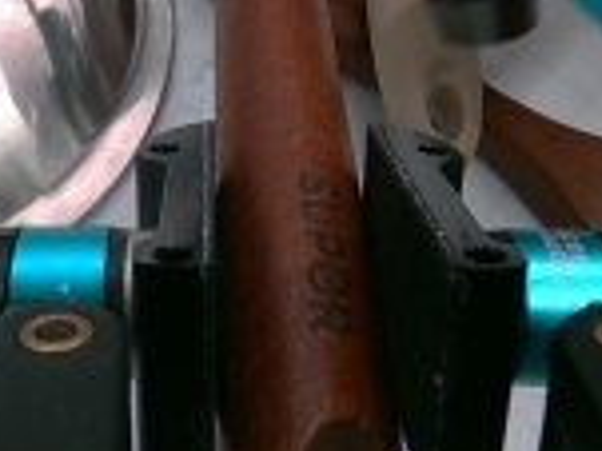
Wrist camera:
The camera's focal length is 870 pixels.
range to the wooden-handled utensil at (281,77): 9.8 centimetres
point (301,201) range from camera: 8.8 centimetres
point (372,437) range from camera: 7.6 centimetres
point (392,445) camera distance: 7.8 centimetres
